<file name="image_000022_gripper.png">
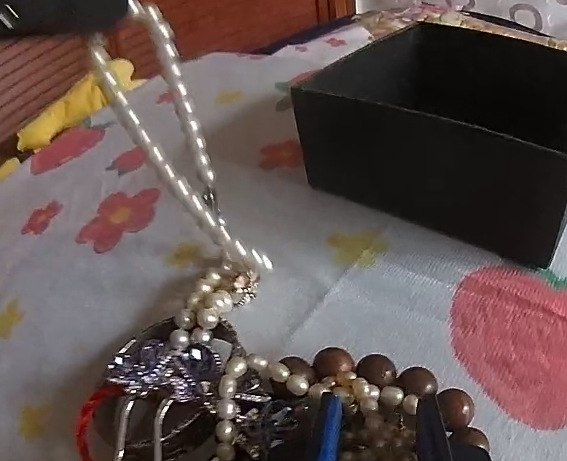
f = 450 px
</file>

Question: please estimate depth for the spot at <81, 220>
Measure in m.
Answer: Approximately 0.259 m

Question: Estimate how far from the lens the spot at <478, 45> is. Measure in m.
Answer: Approximately 0.236 m

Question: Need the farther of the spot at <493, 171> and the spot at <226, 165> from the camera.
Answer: The spot at <226, 165>

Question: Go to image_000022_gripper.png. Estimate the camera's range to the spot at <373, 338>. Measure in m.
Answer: Approximately 0.155 m

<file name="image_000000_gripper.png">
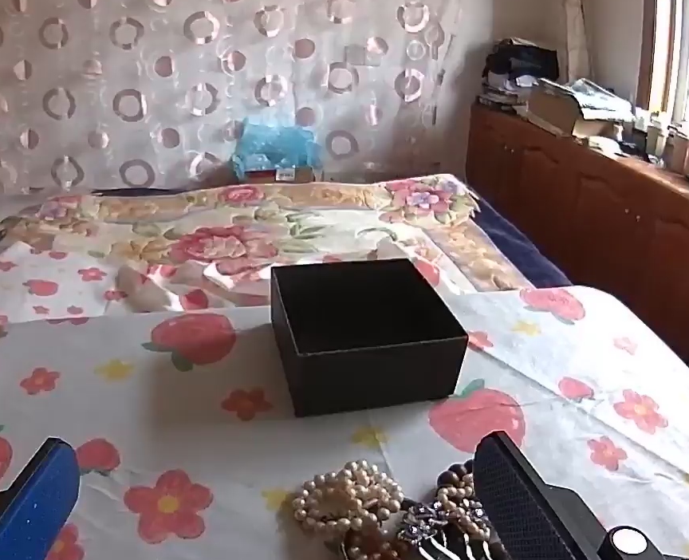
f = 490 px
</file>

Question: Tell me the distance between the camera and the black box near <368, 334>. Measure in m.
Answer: Approximately 0.442 m

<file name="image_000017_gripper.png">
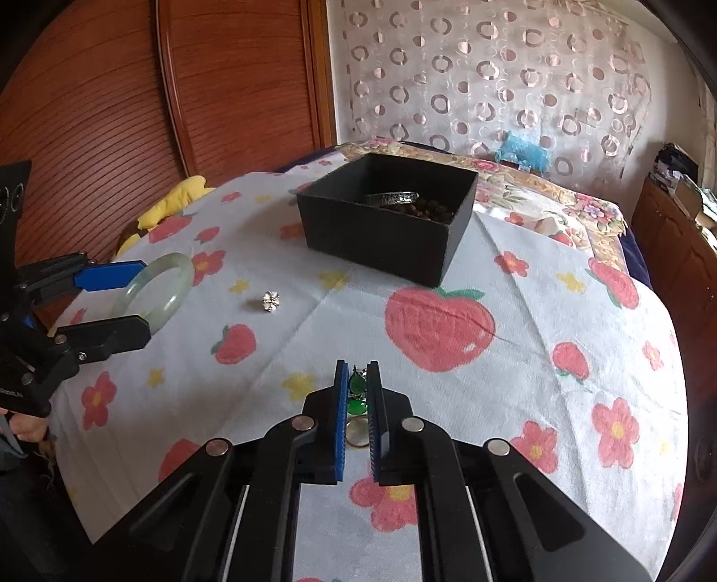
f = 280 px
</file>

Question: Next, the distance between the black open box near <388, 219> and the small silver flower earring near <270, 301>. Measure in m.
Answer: Approximately 0.102 m

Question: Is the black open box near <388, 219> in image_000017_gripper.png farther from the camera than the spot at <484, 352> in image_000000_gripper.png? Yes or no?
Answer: No

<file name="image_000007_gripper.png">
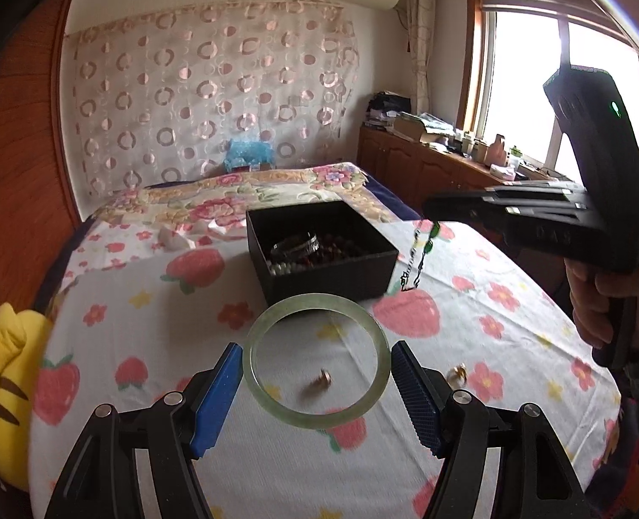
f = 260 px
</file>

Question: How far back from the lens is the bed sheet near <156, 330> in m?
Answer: Approximately 0.208 m

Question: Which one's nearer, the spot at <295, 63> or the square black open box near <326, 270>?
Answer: The square black open box near <326, 270>

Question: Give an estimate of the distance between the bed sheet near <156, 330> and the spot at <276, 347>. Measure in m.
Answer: Approximately 0.119 m

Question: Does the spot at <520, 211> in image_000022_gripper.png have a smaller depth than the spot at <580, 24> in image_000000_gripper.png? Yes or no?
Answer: Yes

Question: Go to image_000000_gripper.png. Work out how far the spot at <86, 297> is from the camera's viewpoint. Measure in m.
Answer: Approximately 0.915 m

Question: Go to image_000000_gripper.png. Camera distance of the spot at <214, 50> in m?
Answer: Approximately 1.870 m

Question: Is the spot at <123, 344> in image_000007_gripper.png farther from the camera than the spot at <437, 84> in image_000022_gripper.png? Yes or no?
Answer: No

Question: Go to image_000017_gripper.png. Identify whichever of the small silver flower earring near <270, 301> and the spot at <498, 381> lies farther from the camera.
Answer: The small silver flower earring near <270, 301>

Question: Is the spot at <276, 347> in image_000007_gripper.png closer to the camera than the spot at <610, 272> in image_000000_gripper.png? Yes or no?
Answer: Yes

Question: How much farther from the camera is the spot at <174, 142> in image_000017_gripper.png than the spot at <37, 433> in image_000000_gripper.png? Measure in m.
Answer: 0.349 m

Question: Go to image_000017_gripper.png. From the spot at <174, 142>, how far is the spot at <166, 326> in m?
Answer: Approximately 0.823 m

